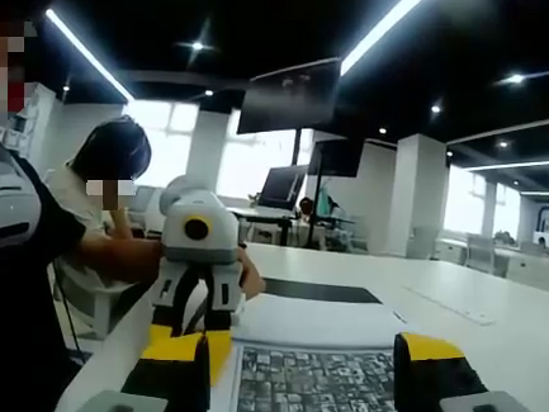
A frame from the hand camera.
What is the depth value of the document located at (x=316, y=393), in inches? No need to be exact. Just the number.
7

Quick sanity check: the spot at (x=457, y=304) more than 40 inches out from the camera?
no

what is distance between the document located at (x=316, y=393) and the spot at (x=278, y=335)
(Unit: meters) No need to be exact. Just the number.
0.12

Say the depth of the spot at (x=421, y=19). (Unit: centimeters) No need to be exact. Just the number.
193

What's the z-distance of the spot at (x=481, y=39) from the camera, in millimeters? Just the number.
1787

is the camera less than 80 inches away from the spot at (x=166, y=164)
no

